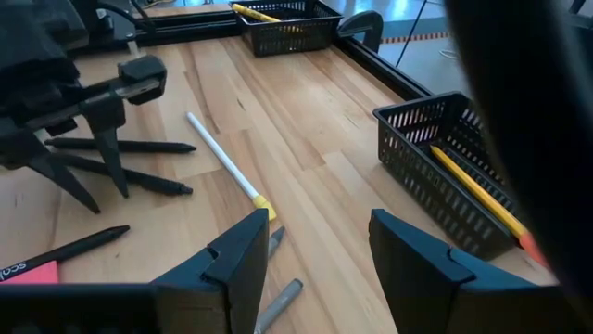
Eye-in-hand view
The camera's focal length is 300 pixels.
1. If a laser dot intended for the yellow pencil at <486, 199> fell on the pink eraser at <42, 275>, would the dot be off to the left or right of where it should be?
left
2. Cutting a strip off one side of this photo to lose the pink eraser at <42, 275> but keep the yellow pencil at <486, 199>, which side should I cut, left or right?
left
